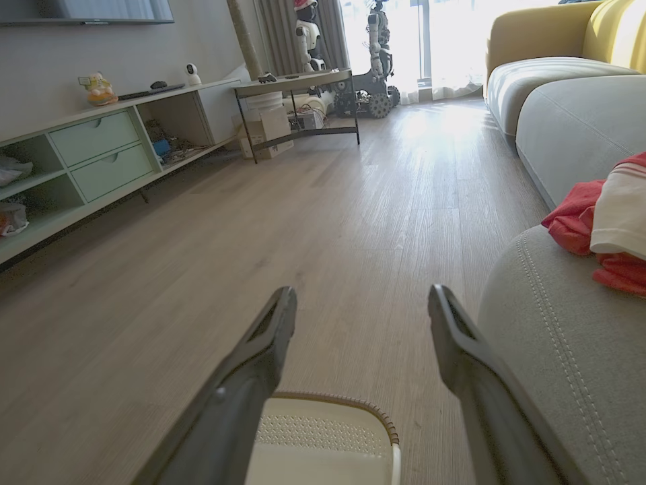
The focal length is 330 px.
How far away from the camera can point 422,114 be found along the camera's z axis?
2876 millimetres

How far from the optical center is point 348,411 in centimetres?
44.6

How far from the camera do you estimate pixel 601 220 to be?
26.2 centimetres

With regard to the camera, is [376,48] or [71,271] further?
[376,48]

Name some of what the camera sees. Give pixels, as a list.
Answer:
- bright window (414, 40)
- dark-legged table (297, 83)

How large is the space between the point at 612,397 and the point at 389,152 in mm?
1951

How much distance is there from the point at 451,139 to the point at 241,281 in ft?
5.344

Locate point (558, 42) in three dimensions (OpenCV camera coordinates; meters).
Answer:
(1.573, -1.344, 2.060)

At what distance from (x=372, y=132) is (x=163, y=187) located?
5.051ft

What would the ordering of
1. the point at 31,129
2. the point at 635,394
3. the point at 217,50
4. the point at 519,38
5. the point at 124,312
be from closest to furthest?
the point at 635,394 → the point at 124,312 → the point at 31,129 → the point at 519,38 → the point at 217,50

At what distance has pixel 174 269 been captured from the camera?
4.130ft

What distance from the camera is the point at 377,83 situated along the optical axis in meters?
3.039

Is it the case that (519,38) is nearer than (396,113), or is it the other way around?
(519,38)

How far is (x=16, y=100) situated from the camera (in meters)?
1.564

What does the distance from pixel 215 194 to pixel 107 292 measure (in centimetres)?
85.0

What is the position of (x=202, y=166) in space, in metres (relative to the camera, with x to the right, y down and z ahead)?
(-0.883, -0.561, 2.572)

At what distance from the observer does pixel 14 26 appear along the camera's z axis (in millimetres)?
1546

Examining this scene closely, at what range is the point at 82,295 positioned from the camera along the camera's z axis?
4.034 feet
